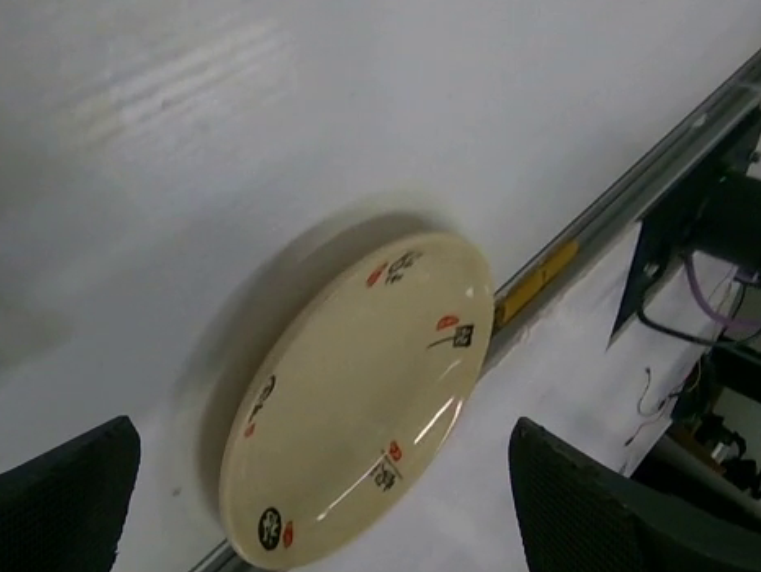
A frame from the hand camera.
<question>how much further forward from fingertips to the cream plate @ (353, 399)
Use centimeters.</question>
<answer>7.5</answer>
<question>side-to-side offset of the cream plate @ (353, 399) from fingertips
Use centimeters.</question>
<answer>0.9 to the right</answer>
